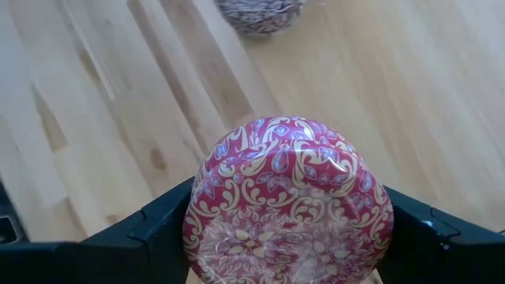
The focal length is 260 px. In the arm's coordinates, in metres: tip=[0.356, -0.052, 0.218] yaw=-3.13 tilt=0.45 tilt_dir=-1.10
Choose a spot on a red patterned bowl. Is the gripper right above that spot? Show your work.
Red patterned bowl: pixel (288, 200)
Going straight down, the gripper lands at: (282, 186)
Error right in the image ≈ 0.006 m
Error up in the image ≈ 0.001 m
Image right, in the arm's axes = (cos(yaw), sin(yaw)) = (cos(-3.13), sin(-3.13)) = (-1.000, -0.012)
Image up, in the arm's axes = (-sin(yaw), cos(yaw)) = (0.012, -1.000)
Move = error right * image right + error up * image up = 0.006 * (-1.000, -0.012) + 0.001 * (0.012, -1.000) = (-0.006, -0.001) m
New position = tip + move = (0.356, -0.052) + (-0.006, -0.001) = (0.350, -0.053) m
Distance to move = sqrt((-0.006)^2 + (-0.001)^2) = 0.006 m
Lined up (within 0.02 m)? 0.006 < 0.02, so yes
